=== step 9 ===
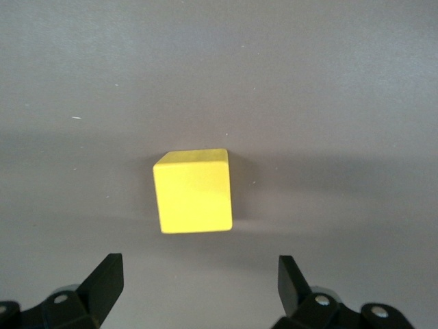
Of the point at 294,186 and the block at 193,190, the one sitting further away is the point at 294,186.
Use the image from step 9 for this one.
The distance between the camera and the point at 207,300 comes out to twenty-five centimetres.
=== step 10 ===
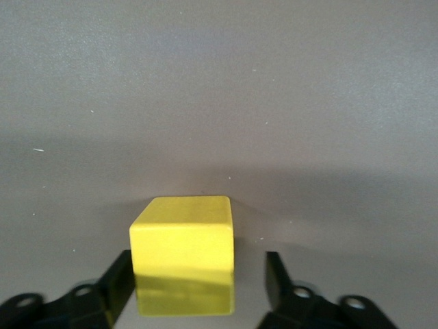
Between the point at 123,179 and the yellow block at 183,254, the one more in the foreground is the yellow block at 183,254.
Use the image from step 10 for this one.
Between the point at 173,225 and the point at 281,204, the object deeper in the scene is the point at 281,204.
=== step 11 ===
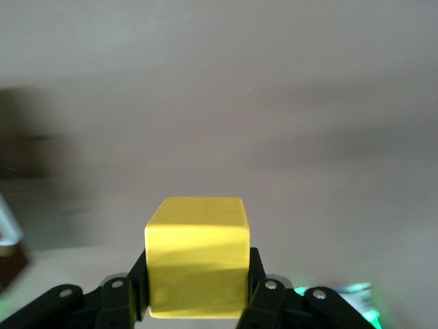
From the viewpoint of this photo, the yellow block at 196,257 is twelve centimetres away.
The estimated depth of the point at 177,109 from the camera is forty-six centimetres.
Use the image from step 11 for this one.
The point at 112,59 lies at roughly forty-three centimetres from the camera.
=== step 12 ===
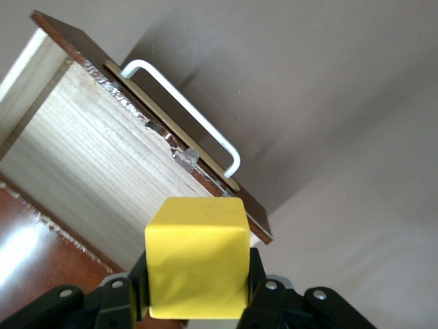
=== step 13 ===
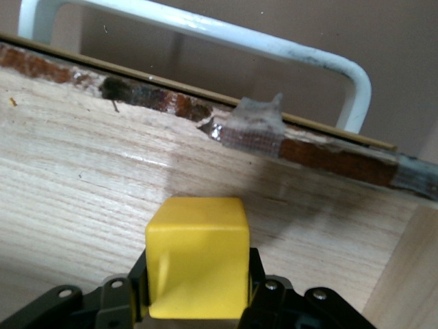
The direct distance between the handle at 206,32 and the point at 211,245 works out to ten centimetres.
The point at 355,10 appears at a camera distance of twenty-four centimetres.
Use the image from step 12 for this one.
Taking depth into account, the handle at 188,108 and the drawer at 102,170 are sixteen centimetres apart.
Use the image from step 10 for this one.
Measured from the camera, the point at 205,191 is seventeen centimetres away.
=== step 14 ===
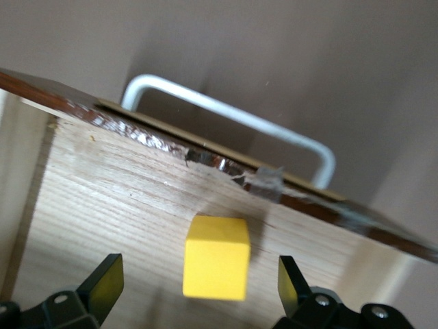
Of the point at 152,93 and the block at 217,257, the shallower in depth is the block at 217,257.
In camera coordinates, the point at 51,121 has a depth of twenty-three centimetres.
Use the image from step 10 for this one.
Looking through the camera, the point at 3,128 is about sixteen centimetres away.
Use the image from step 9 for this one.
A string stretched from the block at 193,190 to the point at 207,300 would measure fourteen centimetres.
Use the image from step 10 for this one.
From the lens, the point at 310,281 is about eighteen centimetres away.
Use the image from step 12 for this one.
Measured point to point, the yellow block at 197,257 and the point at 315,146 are thirty-seven centimetres apart.
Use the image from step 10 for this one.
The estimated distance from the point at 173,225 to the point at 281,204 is eight centimetres.
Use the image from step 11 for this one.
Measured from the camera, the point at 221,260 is twelve centimetres away.
